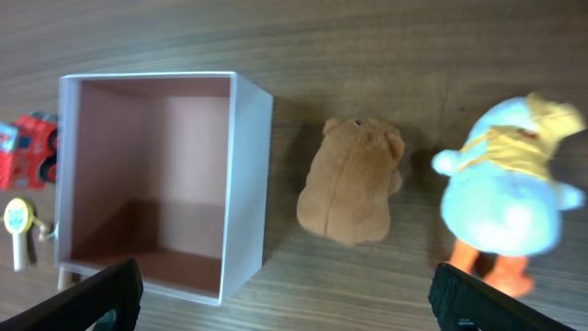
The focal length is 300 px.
[request] how much further does the gripper need to advance to be level with the red toy truck
[reply] Approximately 10.5 inches.
[request] Should the jaws be shifted right to match up with the white duck plush located at <505, 199>?
[reply] yes
[request] Relative to the hand, does the red toy truck fall on the left or right?
[reply] Left, that's it.
[request] From fingertips to the brown plush located at <354, 178>, what's the distance?
[reply] The fingertips are 5.2 inches from the brown plush located at <354, 178>.
[request] How far ahead along the tool axis is the white duck plush located at <505, 199> from the TCP?
[reply] 3.9 inches.
